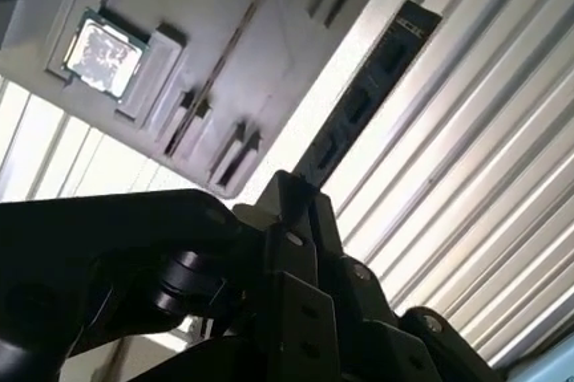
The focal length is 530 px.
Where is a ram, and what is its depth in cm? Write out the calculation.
Pixel: (371, 86)
Opposite edges: (308, 181), (424, 8)
Span in the image = sqrt((424 - 308)^2 + (181 - 8)^2) = 208 px
True span: about 5.4 cm
Depth = focal length * true span / span in the image = 530 * 5.4 / 208 = 13.8 cm
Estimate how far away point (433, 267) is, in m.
0.368
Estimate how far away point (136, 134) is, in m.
0.312
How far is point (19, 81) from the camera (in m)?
0.301
